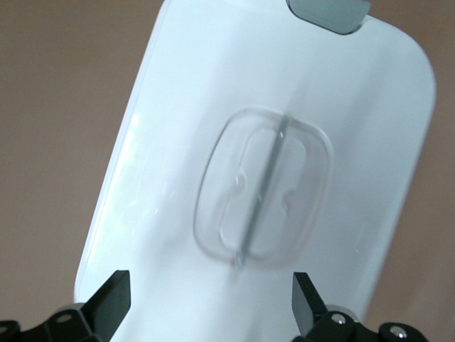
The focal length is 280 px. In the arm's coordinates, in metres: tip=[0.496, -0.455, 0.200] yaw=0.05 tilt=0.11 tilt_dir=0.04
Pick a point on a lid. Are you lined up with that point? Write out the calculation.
Lid: at (157, 179)
Going straight down, the gripper lands at: (208, 237)
Error right in the picture ≈ -0.041 m
Error up in the picture ≈ 0.053 m
Picture right, in the arm's axes = (cos(yaw), sin(yaw)) = (cos(0.05), sin(0.05)) = (0.999, 0.050)
Picture up, in the arm's axes = (-sin(yaw), cos(yaw)) = (-0.050, 0.999)
Move = error right * picture right + error up * picture up = -0.041 * (0.999, 0.050) + 0.053 * (-0.050, 0.999) = (-0.044, 0.051) m
Goal = tip + move = (0.496, -0.455) + (-0.044, 0.051) = (0.452, -0.404) m
Distance to move = sqrt((-0.044)^2 + 0.051^2) = 0.067 m
Lined up (within 0.02 m)? 0.067 >= 0.02, so no
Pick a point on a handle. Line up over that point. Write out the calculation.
Handle: at (263, 192)
Going straight down, the gripper lands at: (208, 237)
Error right in the picture ≈ 0.050 m
Error up in the picture ≈ 0.038 m
Picture right, in the arm's axes = (cos(yaw), sin(yaw)) = (cos(0.05), sin(0.05)) = (0.999, 0.050)
Picture up, in the arm's axes = (-sin(yaw), cos(yaw)) = (-0.050, 0.999)
Move = error right * picture right + error up * picture up = 0.050 * (0.999, 0.050) + 0.038 * (-0.050, 0.999) = (0.048, 0.040) m
Goal = tip + move = (0.496, -0.455) + (0.048, 0.040) = (0.544, -0.415) m
Distance to move = sqrt(0.048^2 + 0.040^2) = 0.062 m
Lined up to begin with (within 0.02 m)? 0.062 >= 0.02, so no
